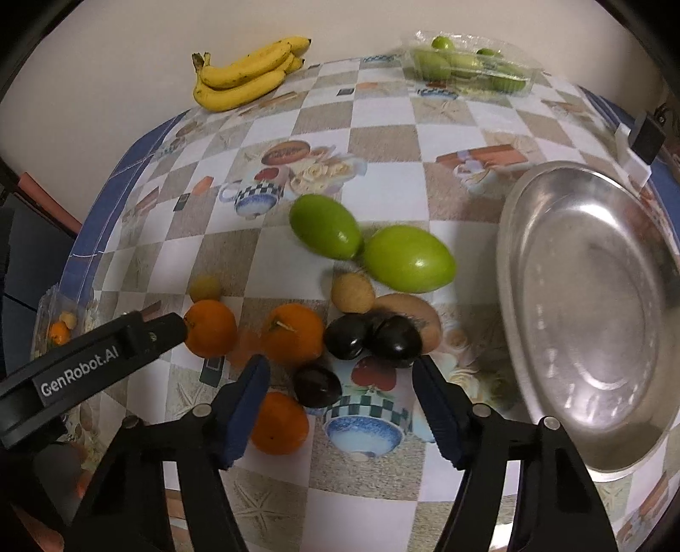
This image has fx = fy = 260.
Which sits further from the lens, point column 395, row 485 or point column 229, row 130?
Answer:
point column 229, row 130
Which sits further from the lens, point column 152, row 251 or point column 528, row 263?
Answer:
point column 152, row 251
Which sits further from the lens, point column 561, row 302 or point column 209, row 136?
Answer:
point column 209, row 136
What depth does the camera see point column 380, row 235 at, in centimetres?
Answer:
about 14.2 cm
